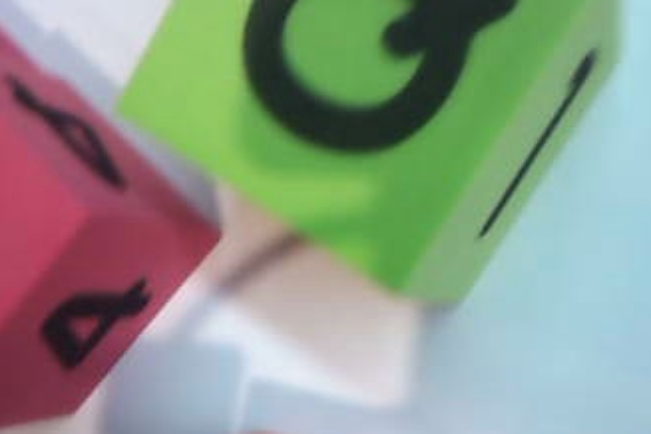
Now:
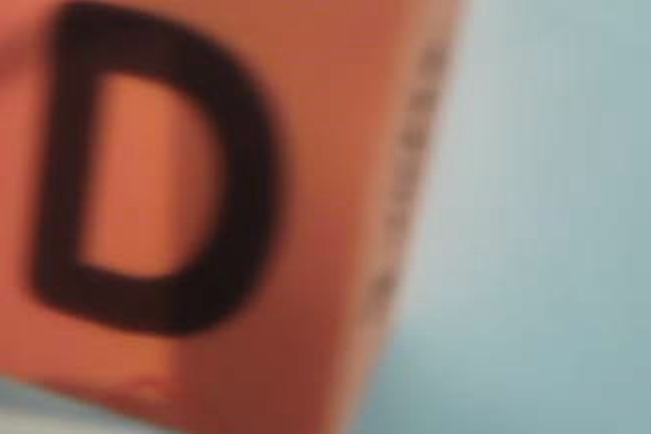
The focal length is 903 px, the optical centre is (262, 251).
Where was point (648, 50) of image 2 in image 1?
out of view
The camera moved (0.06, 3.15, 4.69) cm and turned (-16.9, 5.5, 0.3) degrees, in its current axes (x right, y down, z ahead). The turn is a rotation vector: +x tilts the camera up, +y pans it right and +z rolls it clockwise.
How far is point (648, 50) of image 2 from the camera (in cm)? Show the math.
In image 1: out of view, so can't triangulate
Depth ≈ 11.8 cm
